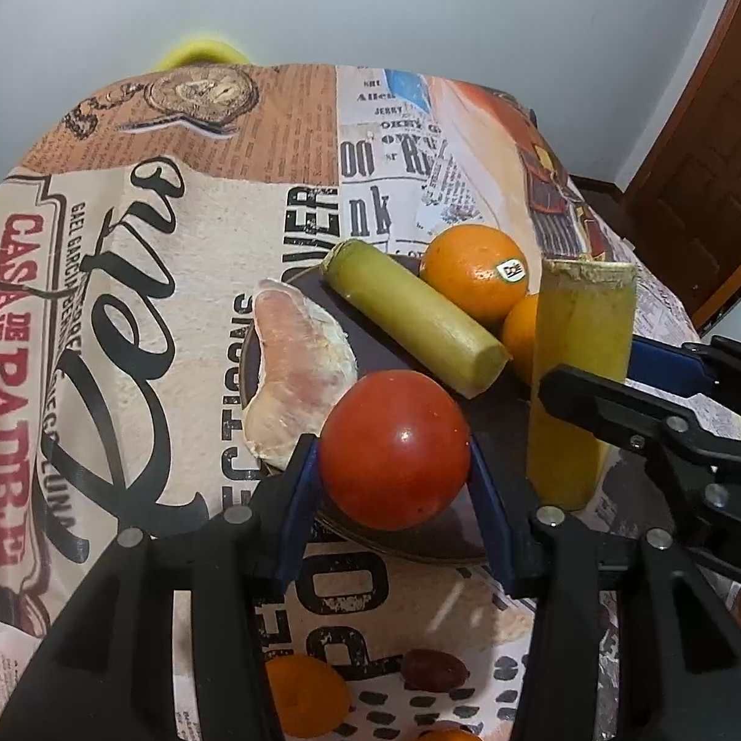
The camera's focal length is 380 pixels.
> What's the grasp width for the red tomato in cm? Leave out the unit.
4.6
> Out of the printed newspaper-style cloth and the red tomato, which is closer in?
red tomato
